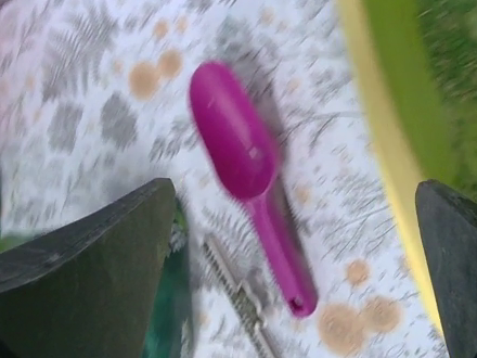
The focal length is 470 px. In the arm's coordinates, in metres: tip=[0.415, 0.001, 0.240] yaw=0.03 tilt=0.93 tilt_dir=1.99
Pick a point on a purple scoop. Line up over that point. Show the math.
Purple scoop: pixel (240, 144)
Spot straight below the gripper: (391, 155)
Gap right in the image ~ -0.155 m
Gap up in the image ~ -0.004 m
Image right, in the arm's axes = (cos(yaw), sin(yaw)) = (cos(0.03), sin(0.03)) = (1.000, 0.030)
Image up, in the arm's axes = (-sin(yaw), cos(yaw)) = (-0.030, 1.000)
Move = gap right * image right + gap up * image up = -0.155 * (1.000, 0.030) + (-0.004) * (-0.030, 1.000) = (-0.155, -0.009) m
New position = tip + move = (0.415, 0.001) + (-0.155, -0.009) = (0.260, -0.008) m
Length of the move = sqrt((-0.155)**2 + (-0.009)**2) = 0.155 m
Lined up already (within 0.02 m)? 0.155 >= 0.02, so no
